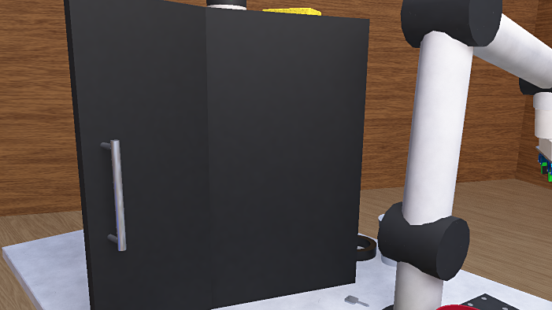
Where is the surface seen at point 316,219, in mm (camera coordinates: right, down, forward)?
(79, 125, 827)

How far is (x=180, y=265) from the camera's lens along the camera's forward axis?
2.347 feet

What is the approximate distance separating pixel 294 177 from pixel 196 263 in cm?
23.0

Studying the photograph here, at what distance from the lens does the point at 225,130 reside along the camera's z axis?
0.735 metres

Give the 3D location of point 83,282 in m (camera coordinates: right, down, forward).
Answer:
(-0.387, 0.259, 0.888)

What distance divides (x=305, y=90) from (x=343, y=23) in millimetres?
137

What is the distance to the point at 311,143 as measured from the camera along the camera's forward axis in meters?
0.793

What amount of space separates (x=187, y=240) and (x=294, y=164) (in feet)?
0.748

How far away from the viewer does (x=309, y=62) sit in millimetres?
763

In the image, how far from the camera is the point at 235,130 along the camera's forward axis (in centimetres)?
74.1

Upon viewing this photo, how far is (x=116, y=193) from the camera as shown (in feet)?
1.884

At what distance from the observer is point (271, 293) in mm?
824

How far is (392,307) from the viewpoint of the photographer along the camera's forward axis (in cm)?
72.6

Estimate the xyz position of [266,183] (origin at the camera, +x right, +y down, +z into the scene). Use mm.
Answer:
(-17, 52, 778)

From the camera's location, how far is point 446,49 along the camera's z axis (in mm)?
578

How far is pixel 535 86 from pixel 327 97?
0.471 metres
